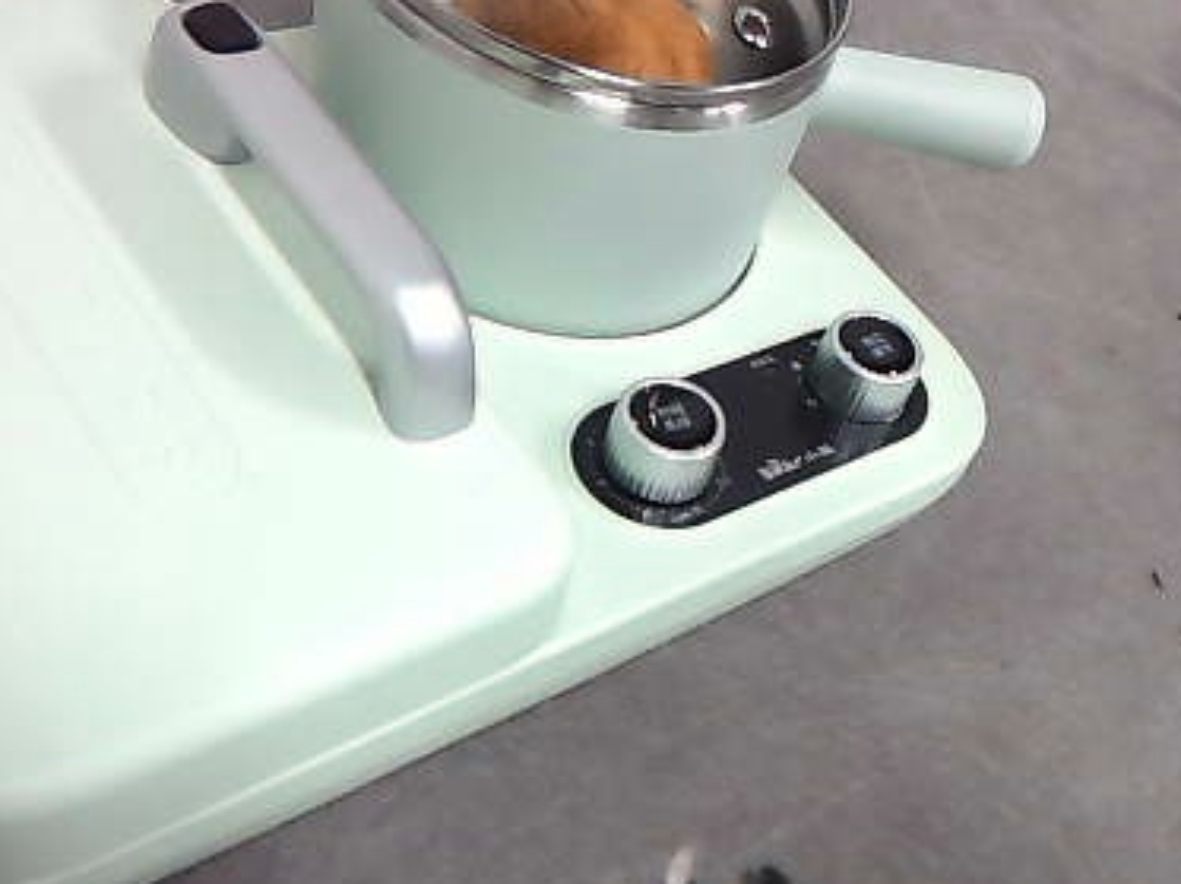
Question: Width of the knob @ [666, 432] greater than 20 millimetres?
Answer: yes

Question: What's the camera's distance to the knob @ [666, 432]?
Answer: About 0.409 metres from the camera.

